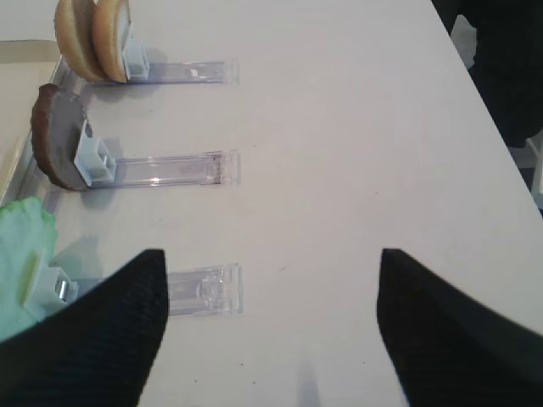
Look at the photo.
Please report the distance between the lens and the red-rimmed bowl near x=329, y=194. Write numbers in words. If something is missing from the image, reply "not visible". not visible
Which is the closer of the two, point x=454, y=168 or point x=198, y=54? Point x=454, y=168.
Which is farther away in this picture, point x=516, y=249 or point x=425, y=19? Point x=425, y=19.
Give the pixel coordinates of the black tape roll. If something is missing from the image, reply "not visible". not visible
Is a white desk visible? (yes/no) Yes.
